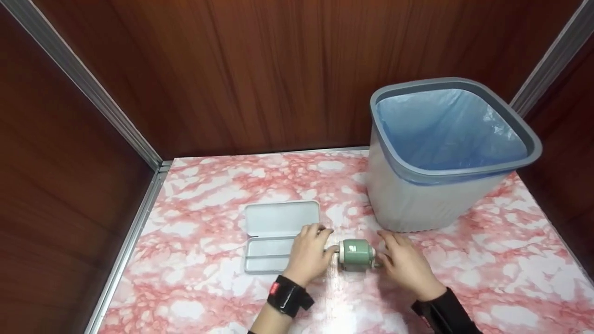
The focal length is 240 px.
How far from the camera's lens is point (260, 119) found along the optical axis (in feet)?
2.572

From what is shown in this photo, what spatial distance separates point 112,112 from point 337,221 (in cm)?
73.1

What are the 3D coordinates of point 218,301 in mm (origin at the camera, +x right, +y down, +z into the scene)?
(-177, 316, 586)

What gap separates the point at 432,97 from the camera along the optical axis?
0.538 meters

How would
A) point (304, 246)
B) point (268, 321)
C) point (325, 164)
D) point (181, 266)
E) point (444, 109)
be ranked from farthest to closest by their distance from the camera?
1. point (325, 164)
2. point (181, 266)
3. point (444, 109)
4. point (304, 246)
5. point (268, 321)

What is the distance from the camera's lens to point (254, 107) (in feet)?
2.458

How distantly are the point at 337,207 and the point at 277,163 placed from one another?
0.845 ft

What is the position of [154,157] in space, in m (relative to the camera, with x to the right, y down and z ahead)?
(-0.510, -0.045, 0.905)

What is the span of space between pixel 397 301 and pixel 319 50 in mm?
617

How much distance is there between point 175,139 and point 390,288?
31.45 inches

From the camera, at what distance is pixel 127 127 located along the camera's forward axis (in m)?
0.780

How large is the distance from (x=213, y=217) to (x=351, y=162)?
464mm

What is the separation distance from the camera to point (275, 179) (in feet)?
2.595

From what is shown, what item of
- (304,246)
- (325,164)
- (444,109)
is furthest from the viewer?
(325,164)

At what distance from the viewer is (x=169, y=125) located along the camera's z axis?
0.805 metres

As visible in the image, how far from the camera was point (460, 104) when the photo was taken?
544mm

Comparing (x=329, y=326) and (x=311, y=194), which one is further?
(x=311, y=194)

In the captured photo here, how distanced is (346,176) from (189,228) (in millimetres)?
498

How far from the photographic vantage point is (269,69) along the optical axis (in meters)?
0.652

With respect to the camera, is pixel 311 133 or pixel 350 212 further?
pixel 311 133

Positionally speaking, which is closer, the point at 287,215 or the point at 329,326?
the point at 329,326

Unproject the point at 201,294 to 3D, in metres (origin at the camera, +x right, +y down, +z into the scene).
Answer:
(-0.222, 0.308, 0.600)

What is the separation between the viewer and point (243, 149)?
35.06 inches
